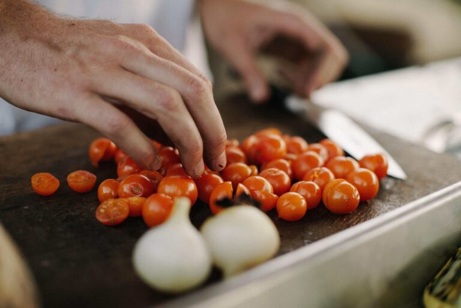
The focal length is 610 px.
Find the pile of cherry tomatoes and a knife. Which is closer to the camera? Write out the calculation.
Pile of cherry tomatoes: at (243, 174), depth ~ 41.3 cm
Knife: at (342, 132), depth ~ 50.8 cm
Depths: 41.3 < 50.8
Closer: pile of cherry tomatoes
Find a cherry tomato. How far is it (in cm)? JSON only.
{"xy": [179, 187], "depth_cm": 37.5}
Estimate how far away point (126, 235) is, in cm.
36.6
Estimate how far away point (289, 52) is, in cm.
67.1
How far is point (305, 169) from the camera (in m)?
0.426
